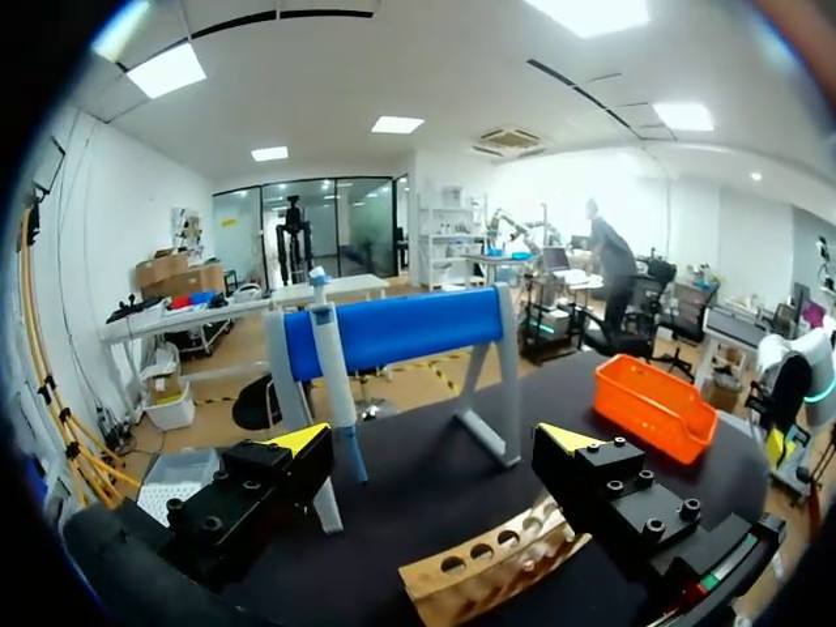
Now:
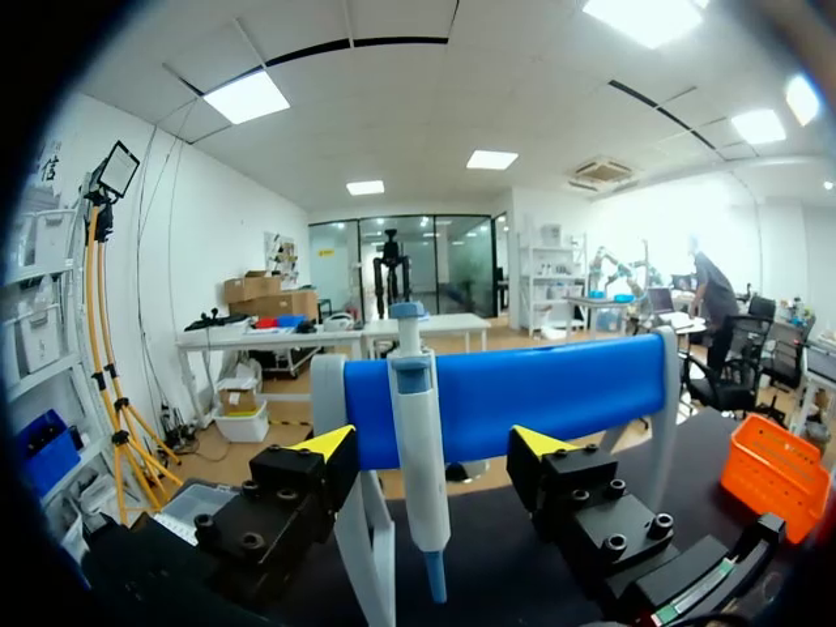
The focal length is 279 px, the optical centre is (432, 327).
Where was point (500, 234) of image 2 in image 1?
[401, 194]
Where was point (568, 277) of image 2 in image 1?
[468, 236]
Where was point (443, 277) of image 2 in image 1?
[344, 239]
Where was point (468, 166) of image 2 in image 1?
[373, 130]
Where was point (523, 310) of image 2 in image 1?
[422, 268]
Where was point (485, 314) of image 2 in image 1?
[385, 273]
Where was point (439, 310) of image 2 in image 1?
[340, 272]
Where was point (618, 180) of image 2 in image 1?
[524, 147]
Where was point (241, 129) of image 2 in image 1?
[156, 103]
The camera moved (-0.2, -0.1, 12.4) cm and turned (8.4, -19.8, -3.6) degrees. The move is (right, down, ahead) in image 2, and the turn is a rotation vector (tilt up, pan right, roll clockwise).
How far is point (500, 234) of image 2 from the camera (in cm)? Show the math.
Match in image 1: (401, 194)
Lens distortion: too large to triangulate
Estimated depth ~ 565.8 cm
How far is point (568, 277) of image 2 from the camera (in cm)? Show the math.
Match in image 1: (468, 236)
Lens distortion: too large to triangulate
Estimated depth ~ 433.1 cm
